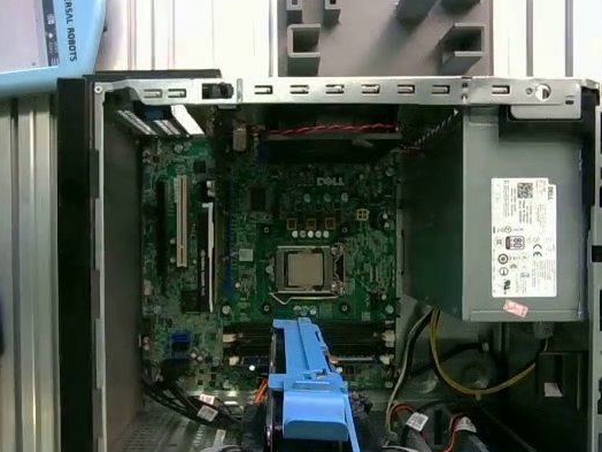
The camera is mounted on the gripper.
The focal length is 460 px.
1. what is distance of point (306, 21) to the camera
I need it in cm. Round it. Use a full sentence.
From the viewpoint of this photo, point (306, 21) is 45 cm away.
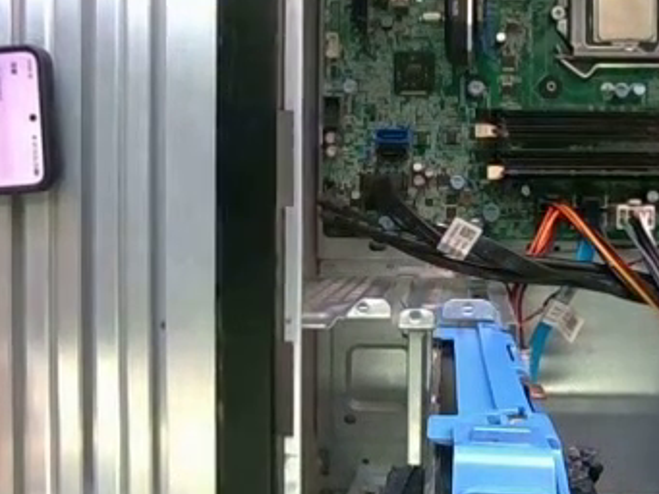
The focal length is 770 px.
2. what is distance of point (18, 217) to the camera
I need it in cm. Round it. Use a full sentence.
From the viewpoint of this photo, point (18, 217) is 46 cm away.
